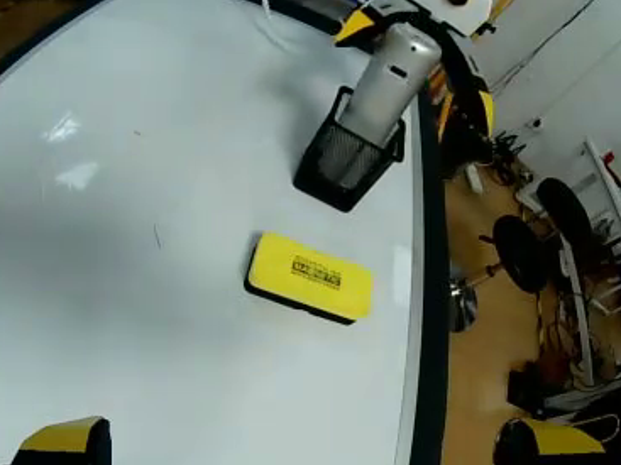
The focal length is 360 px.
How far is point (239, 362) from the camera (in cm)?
27.3
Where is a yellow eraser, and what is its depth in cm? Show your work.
Position in the image: (290, 273)
Edge pixels: (253, 259), (369, 301)
Apparent span = √((369 − 253)² + (301 − 259)²) = 123 px
True span ≈ 10.8 cm
Depth = focal length × true span ÷ apparent span = 360 × 10.8 ÷ 123 = 31.6 cm
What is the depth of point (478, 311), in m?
1.615
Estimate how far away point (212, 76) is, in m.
0.402
